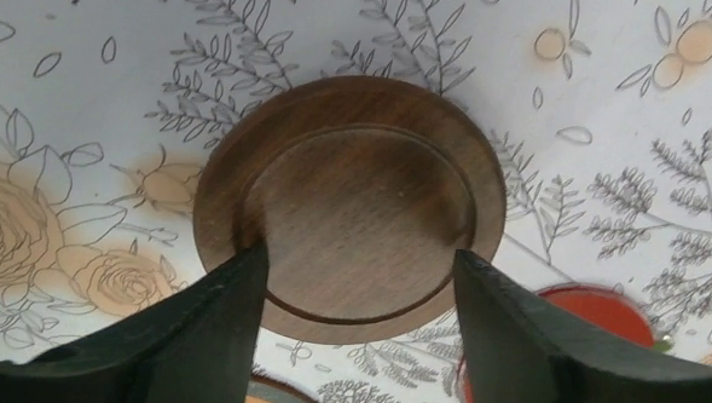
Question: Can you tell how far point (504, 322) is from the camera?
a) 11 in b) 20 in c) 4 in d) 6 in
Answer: c) 4 in

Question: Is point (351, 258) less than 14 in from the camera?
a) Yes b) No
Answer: a) Yes

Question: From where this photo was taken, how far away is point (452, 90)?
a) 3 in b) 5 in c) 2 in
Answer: b) 5 in

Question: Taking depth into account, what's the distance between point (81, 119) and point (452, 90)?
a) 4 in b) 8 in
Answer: a) 4 in

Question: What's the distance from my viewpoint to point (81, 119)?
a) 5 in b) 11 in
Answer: a) 5 in

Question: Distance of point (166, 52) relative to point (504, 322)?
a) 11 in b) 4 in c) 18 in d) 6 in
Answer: b) 4 in

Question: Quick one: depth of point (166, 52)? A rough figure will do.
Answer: 5 in

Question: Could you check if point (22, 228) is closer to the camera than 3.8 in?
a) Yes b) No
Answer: b) No

